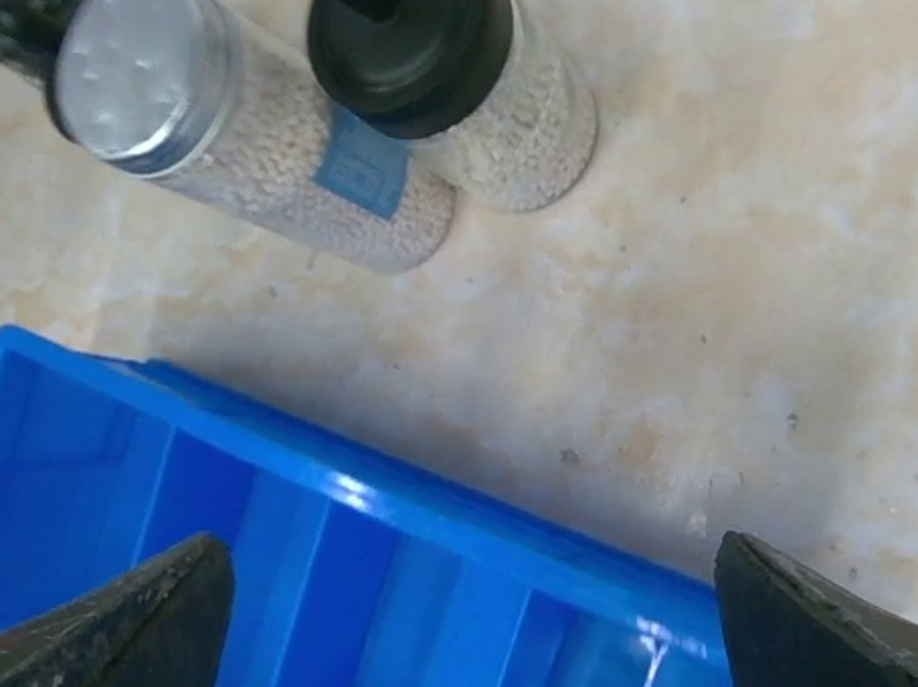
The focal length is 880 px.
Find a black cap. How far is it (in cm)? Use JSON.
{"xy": [409, 31], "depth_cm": 25.6}
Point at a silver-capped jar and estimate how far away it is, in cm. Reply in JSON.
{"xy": [189, 100], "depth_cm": 24.0}
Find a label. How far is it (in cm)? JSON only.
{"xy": [360, 172], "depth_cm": 30.7}
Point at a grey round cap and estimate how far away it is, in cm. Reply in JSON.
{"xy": [146, 65], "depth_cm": 24.5}
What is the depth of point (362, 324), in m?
0.389
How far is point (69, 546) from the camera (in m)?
0.425
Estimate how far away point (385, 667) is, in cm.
37.0
